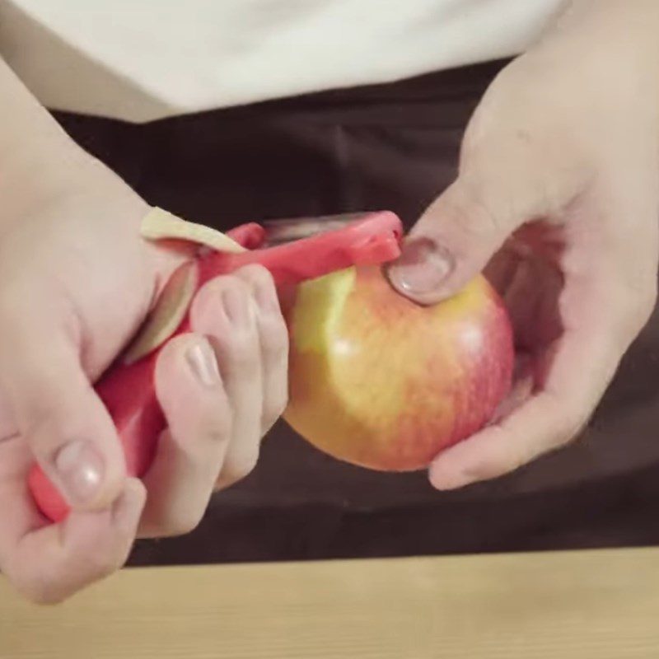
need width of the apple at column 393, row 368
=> 0.077 meters
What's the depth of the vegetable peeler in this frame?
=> 0.728 meters
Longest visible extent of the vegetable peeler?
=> 0.149 meters
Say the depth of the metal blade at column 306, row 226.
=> 0.725 meters
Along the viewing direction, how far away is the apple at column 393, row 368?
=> 0.710 meters
